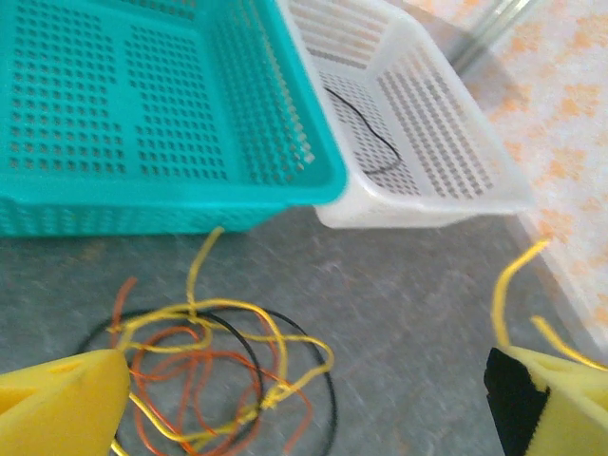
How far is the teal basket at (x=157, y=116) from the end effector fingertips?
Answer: 32.8 cm
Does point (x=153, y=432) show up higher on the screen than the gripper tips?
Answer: no
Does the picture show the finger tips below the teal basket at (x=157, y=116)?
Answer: yes
